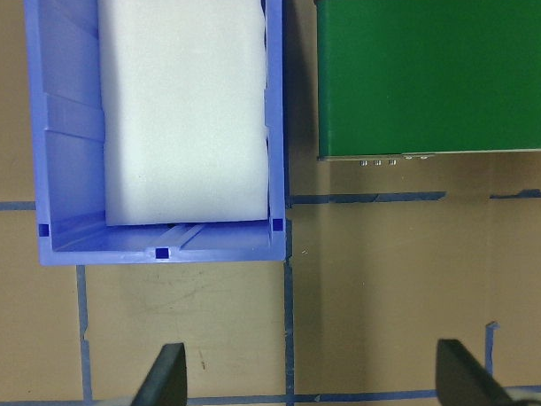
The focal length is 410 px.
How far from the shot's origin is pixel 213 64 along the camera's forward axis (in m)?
0.43

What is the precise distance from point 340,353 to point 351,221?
0.521 ft

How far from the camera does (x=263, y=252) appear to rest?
13.30 inches

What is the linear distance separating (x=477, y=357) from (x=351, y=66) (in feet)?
1.22

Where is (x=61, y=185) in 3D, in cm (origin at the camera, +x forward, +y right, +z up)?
(36.0, -18.2, 1.5)

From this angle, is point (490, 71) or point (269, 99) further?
point (490, 71)

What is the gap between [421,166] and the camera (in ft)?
1.52

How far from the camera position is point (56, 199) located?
35.1 cm

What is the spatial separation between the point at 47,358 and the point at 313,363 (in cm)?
31.6

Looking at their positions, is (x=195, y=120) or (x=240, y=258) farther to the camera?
(x=195, y=120)

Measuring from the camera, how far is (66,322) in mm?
485

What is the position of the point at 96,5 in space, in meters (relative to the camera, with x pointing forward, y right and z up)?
(0.425, -0.180, 0.203)

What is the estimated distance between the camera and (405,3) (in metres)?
0.39

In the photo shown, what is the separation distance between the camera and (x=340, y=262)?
475 millimetres

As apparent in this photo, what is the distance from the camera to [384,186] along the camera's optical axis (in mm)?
465

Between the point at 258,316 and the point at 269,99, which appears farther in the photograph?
the point at 258,316

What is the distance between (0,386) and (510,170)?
2.137 feet

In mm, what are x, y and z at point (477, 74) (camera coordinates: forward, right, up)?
(392, 200, 123)

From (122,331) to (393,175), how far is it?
0.36 m

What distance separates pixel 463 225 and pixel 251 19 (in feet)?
1.07

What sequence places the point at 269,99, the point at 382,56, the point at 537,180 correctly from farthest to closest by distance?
1. the point at 537,180
2. the point at 382,56
3. the point at 269,99

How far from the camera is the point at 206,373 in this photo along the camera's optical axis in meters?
0.49

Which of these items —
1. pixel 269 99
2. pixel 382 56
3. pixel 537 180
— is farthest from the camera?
pixel 537 180
